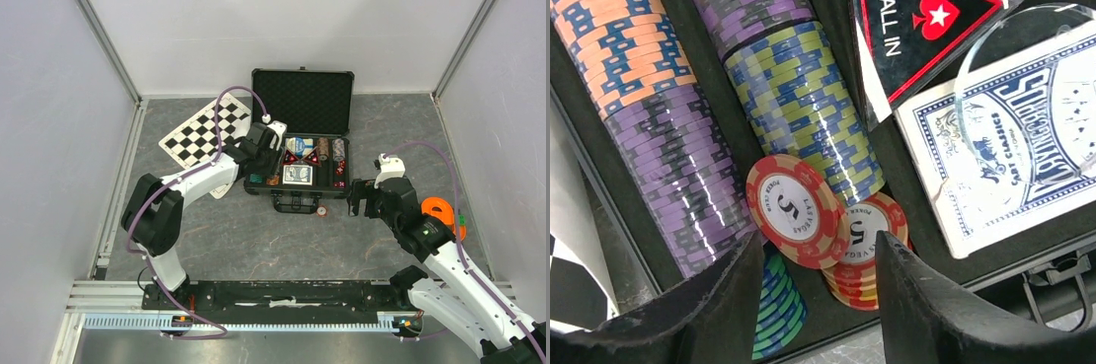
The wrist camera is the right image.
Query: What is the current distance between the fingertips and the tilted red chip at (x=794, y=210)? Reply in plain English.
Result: Around 1.5 centimeters, I'd say.
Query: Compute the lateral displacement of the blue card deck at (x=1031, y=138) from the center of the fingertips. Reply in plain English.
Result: Roughly 7.8 centimeters to the right for the blue card deck at (x=1031, y=138).
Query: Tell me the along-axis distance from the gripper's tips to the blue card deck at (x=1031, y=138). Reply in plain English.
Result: 3.3 centimeters forward.
